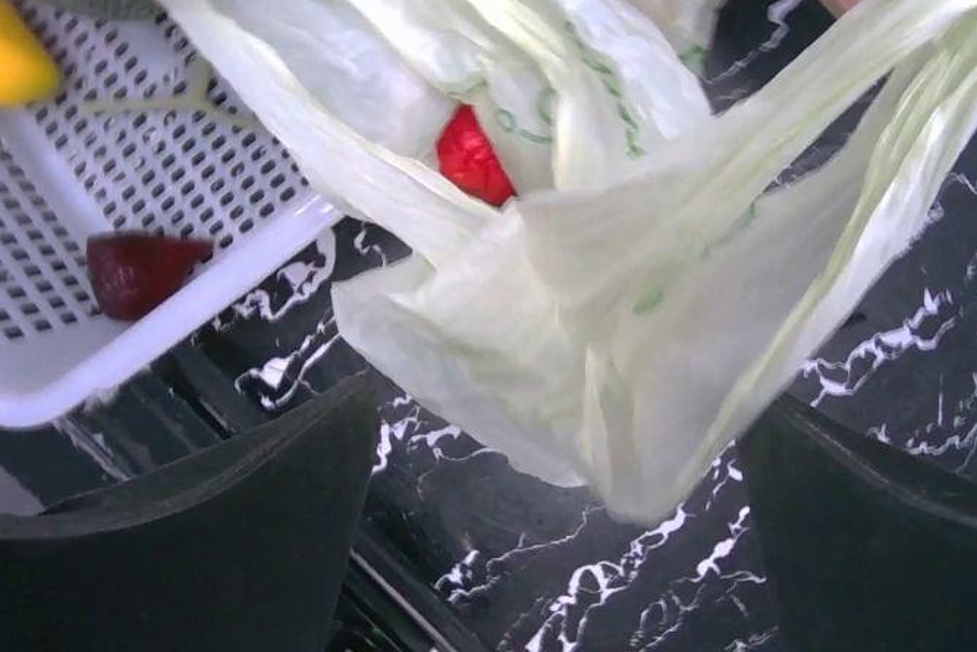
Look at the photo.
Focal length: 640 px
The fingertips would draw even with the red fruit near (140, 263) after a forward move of 0.16 m.
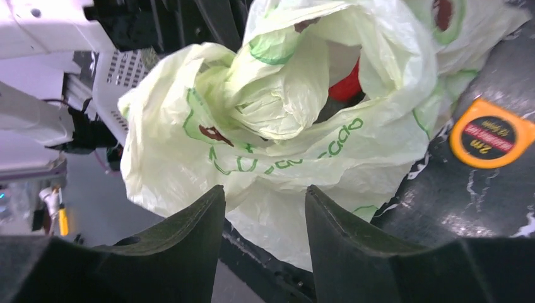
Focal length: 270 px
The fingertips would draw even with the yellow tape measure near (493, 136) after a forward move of 0.09 m.
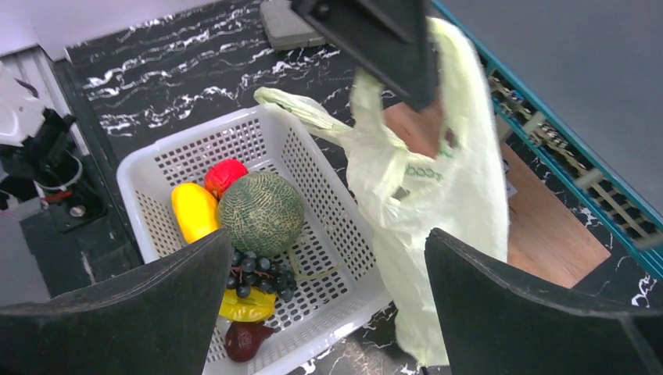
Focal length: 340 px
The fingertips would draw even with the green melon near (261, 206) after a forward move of 0.18 m.
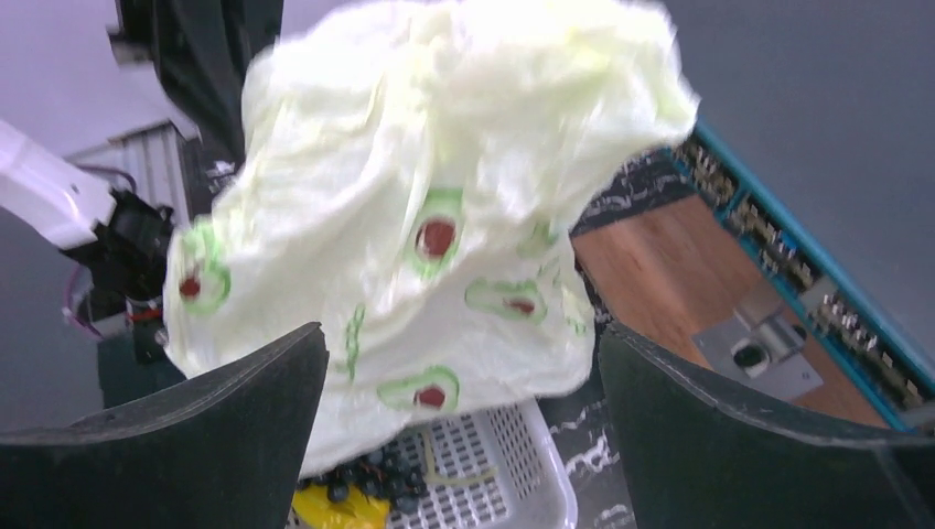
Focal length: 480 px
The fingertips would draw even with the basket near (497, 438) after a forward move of 0.10 m.
